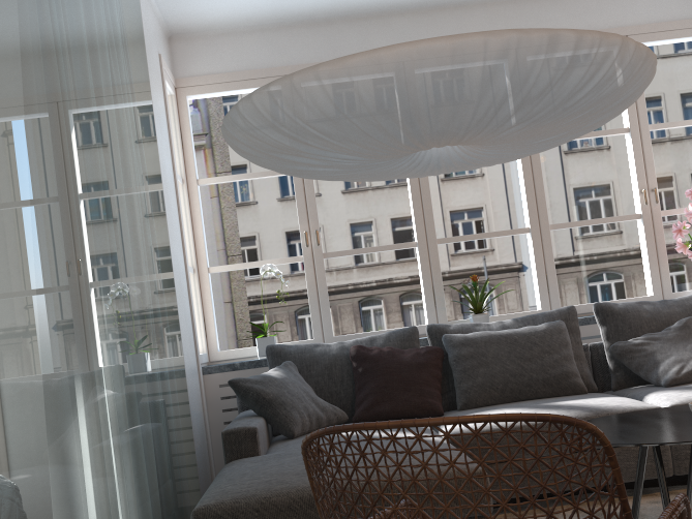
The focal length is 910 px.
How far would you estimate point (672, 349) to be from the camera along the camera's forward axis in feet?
15.0

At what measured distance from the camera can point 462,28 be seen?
5.61 metres

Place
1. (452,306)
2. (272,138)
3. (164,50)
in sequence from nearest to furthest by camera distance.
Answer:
(272,138) → (164,50) → (452,306)

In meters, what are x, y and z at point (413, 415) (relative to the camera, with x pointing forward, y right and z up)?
(4.47, 0.33, -0.77)

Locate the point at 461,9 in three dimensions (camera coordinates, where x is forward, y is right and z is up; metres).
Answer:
(5.62, 0.70, 1.51)

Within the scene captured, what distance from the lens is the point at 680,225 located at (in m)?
5.40

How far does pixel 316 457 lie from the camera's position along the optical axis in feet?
6.23

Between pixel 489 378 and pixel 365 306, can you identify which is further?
pixel 365 306

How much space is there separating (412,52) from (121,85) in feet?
5.58

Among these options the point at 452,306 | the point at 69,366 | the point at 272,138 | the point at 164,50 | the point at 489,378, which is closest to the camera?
the point at 69,366

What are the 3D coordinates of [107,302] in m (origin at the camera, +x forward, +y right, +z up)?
(2.95, -0.77, -0.14)

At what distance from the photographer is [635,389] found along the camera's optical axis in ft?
14.9

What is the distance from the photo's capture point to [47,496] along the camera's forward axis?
2.07m

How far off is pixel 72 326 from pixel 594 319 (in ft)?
11.3

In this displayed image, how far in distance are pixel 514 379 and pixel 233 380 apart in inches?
55.1

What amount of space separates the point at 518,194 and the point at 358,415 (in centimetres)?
5486

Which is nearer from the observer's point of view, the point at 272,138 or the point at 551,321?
the point at 272,138

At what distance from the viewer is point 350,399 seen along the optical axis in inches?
183

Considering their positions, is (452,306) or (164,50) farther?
(452,306)

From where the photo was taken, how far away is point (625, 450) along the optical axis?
391 centimetres

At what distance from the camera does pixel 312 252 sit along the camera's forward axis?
5.48 meters

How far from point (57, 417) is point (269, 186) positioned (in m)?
61.3

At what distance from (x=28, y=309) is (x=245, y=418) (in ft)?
7.32
